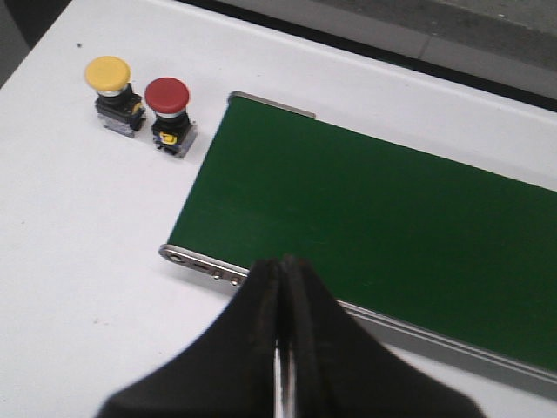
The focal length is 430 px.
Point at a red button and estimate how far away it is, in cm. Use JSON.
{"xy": [167, 95], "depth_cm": 36.5}
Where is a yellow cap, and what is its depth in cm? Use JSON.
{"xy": [107, 73], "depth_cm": 36.8}
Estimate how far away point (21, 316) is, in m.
0.340
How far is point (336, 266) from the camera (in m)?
0.315
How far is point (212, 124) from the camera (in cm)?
44.5
